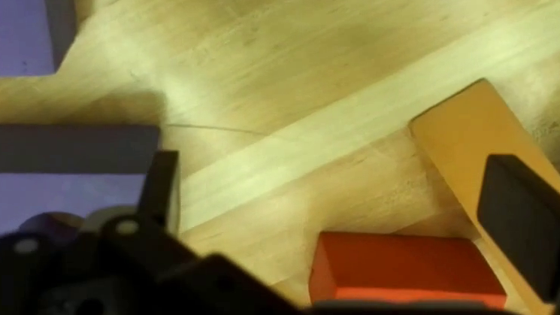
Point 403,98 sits 23.9 centimeters from the camera.
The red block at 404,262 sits 25.9 centimeters from the camera.
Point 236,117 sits 23.6 centimeters from the camera.
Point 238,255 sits 27.7 centimeters from the camera.
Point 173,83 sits 22.4 centimeters from the camera.
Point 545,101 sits 24.6 centimeters from the camera.
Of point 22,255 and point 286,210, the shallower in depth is point 22,255.
